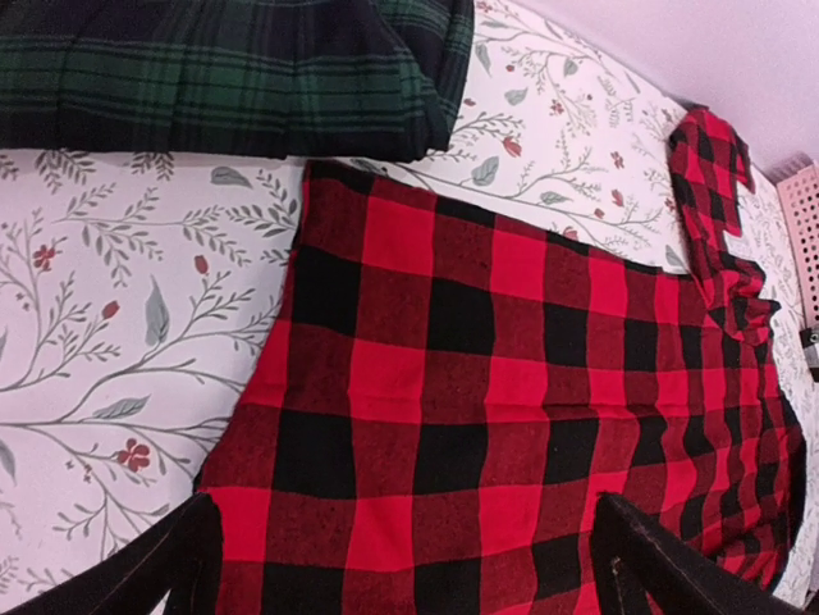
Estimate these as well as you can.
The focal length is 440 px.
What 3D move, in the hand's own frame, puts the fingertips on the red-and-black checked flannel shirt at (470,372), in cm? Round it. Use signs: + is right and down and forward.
3, 5, 13

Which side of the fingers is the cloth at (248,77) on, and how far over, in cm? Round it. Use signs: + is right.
-7

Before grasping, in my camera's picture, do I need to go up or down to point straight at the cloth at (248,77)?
up

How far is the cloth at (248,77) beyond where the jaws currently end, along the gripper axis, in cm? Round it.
14

